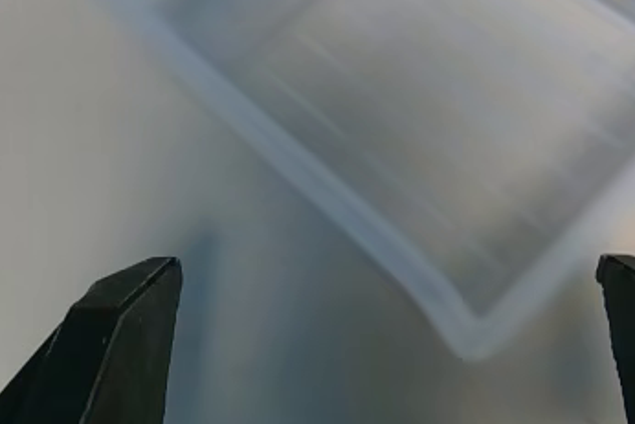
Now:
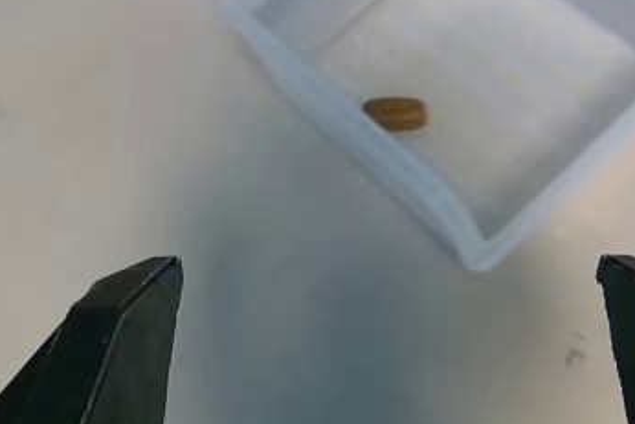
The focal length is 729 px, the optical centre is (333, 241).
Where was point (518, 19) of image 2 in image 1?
[511, 6]
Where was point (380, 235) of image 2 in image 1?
[334, 308]
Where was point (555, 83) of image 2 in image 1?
[563, 92]
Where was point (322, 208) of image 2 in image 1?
[255, 269]
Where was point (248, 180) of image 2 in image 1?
[157, 230]
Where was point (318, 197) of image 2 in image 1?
[250, 253]
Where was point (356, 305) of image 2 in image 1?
[302, 408]
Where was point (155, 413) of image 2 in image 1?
on the gripper
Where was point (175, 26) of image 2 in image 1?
[66, 21]
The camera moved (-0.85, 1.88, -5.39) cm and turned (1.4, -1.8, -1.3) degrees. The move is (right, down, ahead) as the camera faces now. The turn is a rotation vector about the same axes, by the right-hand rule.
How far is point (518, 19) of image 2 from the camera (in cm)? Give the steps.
Same point in image 1: (511, 6)
Lens distortion: small
With the camera's turn undone = (511, 6) rotated by (-1.4, 1.8, 1.3) degrees = (539, 28)
Disparity in x = 539 - 518 = 21 px
Pixels from centre = 539 - 333 = 206 px
Depth = (focal length * move right - pixels from centre * move ahead) / disparity = (729 * (-0.85) - 206 * (-5.39)) / 21 = (-619.65 - (-1110.34)) / 21 = 490.69 / 21 = 23.4 cm
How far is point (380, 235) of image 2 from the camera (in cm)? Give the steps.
Same point in image 1: (334, 308)
Lens distortion: small
With the camera's turn undone = (334, 308) rotated by (-1.4, 1.8, 1.3) degrees = (355, 326)
Disparity in y = 326 - 235 = 91 px
Pixels from centre = 326 - 241 = 85 px
Depth = (focal length * move down - pixels from centre * move ahead) / disparity = (729 * 1.88 - 85 * (-5.39)) / 91 = (1370.52 - (-458.15)) / 91 = 1828.67 / 91 = 20.1 cm
